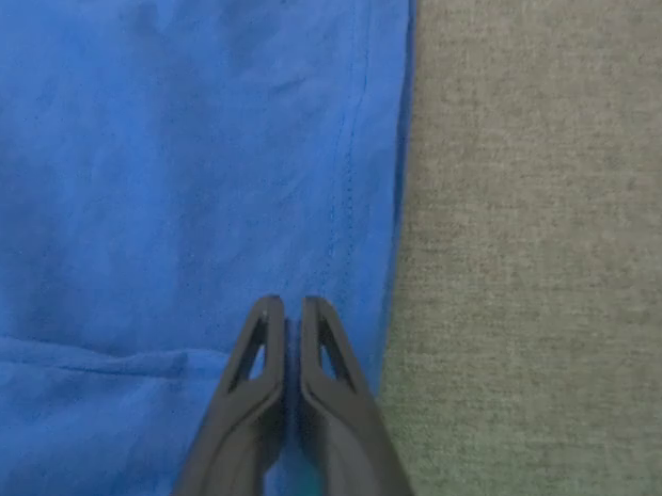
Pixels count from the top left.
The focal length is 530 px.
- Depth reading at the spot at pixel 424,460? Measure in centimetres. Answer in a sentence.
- The spot at pixel 424,460 sits about 12.1 centimeters away.
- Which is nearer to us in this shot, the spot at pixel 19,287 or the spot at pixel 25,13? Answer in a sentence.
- The spot at pixel 19,287 is closest.
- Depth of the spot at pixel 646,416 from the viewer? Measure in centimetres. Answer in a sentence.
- The camera is 12.2 centimeters from the spot at pixel 646,416.
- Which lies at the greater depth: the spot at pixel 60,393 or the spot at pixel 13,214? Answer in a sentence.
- The spot at pixel 13,214 is further away.
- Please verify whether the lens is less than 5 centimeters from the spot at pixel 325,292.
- no
